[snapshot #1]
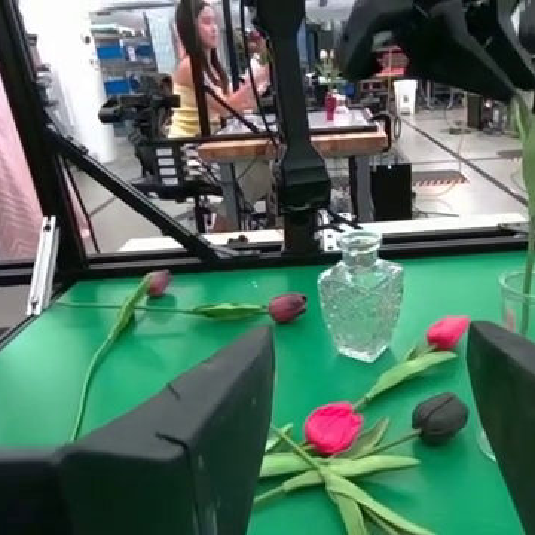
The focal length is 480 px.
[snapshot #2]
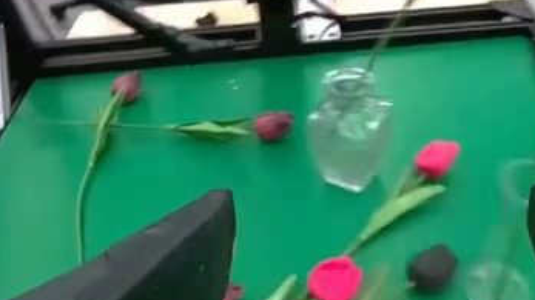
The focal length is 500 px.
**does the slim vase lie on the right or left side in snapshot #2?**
right

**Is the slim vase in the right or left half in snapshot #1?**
right

